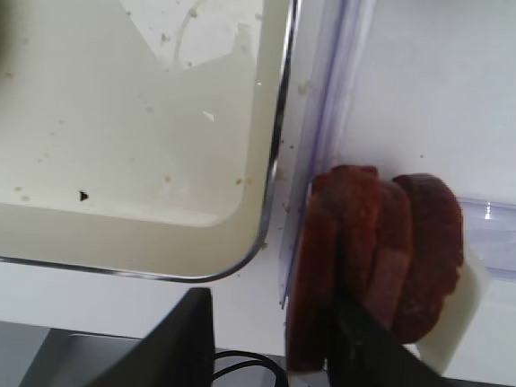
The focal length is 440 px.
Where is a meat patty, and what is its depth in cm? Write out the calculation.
Position in the image: (432, 280)
Opposite edges: (426, 333), (428, 175)
Apparent span = √((428 − 426)² + (333 − 175)²) = 158 px
Actual span ≈ 5.0 cm
Depth = focal length × actual span / apparent span = 440 × 5.0 / 158 = 13.9 cm
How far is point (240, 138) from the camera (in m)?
0.167
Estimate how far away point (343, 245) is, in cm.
11.8
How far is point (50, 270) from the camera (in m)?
0.200
